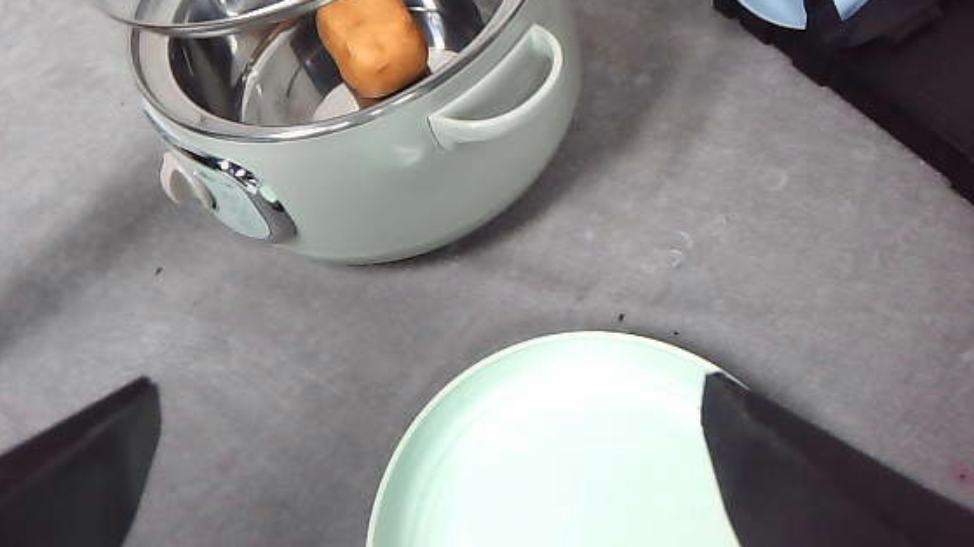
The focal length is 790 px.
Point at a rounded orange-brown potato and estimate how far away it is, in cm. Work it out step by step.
Pixel: (373, 37)
Opposite edges: (334, 62), (416, 19)
Size in pixels = sqrt((416 - 334)^2 + (62 - 19)^2) = 93 px
Physical size ≈ 5.4 cm
Depth = focal length * physical size / size in pixels = 790 * 5.4 / 93 = 45.9 cm
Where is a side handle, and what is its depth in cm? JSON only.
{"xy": [499, 93], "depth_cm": 37.6}
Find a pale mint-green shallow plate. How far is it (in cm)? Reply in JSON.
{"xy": [556, 511], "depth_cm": 36.2}
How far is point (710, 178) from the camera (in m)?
0.444
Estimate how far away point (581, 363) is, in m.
0.387
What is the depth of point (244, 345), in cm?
46.6
